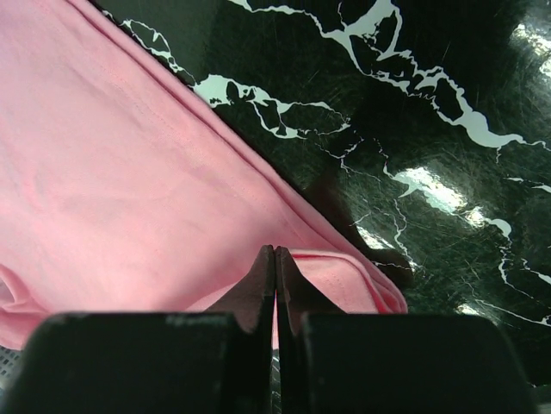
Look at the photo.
depth at pixel <176, 291>: 0.298 meters
less depth (pixel <531, 293> vs pixel <197, 277>): Pixel <531, 293>
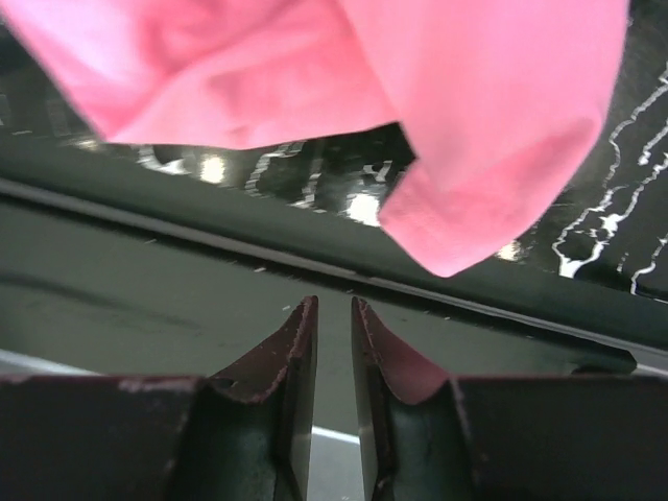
depth at pixel <206, 476>: 0.035 meters
less depth (pixel <6, 244> vs pixel <628, 146>): Pixel <628, 146>
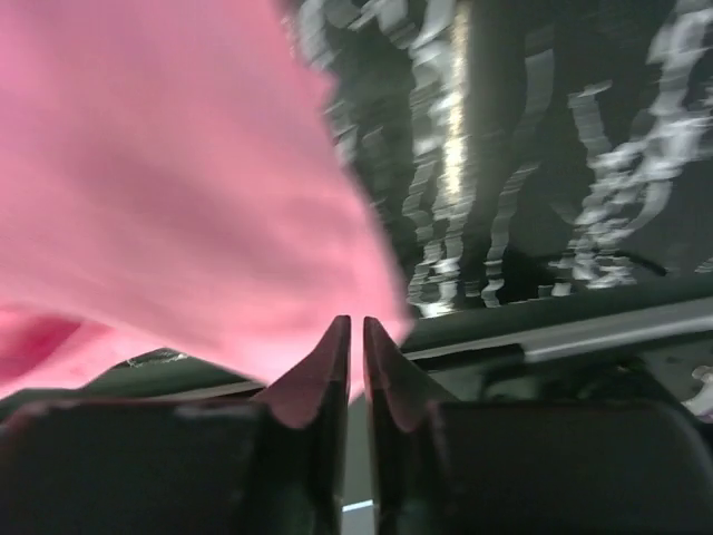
depth at pixel <179, 127>: 0.173 meters
less depth (pixel <426, 392> vs pixel <127, 250>): Pixel <426, 392>
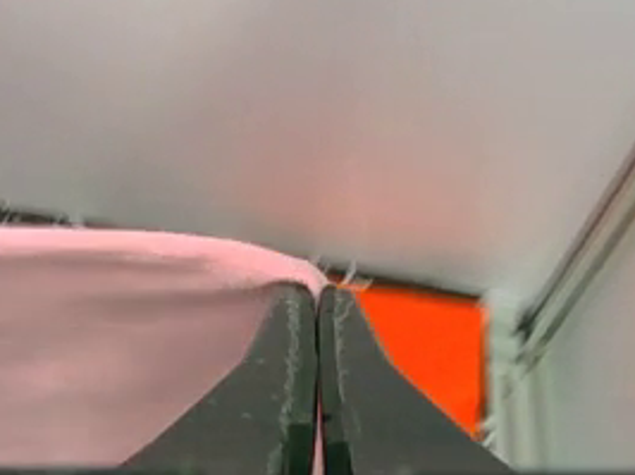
depth at pixel <483, 8>: 0.611 meters
